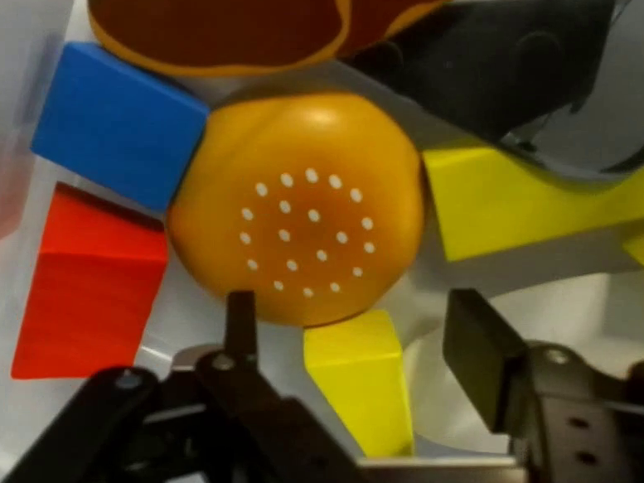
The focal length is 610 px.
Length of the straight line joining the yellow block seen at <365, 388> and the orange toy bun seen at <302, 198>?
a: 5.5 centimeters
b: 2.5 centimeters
a: 5.5 centimeters
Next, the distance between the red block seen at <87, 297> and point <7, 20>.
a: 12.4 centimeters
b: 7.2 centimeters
b: 7.2 centimeters
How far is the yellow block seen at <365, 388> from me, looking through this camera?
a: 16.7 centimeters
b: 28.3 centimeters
a: 16.7 centimeters
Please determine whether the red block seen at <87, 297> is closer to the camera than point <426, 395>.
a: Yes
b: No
a: Yes
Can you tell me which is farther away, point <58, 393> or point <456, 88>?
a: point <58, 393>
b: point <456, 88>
a: point <58, 393>
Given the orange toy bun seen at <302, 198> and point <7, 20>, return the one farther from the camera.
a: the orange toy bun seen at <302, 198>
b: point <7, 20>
a: the orange toy bun seen at <302, 198>
